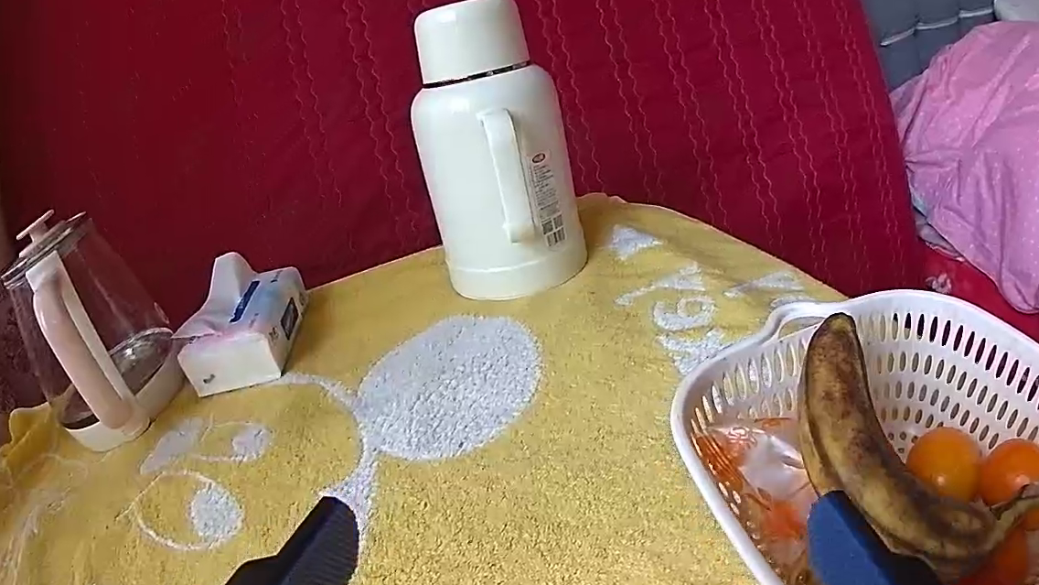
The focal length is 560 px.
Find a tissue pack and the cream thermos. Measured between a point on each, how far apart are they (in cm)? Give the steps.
Tissue pack: pixel (245, 340), depth ≈ 39.0 cm
Cream thermos: pixel (497, 157), depth ≈ 37.3 cm
Difference across the image ≈ 24.3 cm
Depth difference = 39.0 - 37.3 = 1.7 cm
Total distance = sqrt(difference across the image^2 + depth difference^2) = sqrt(24.3^2 + 1.7^2) = 24.4 cm
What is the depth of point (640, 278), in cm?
45.3
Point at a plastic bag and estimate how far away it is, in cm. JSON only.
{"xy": [757, 468], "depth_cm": 20.1}
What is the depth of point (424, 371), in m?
0.382
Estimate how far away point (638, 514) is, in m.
0.253
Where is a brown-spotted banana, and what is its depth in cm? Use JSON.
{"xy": [853, 440], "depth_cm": 16.6}
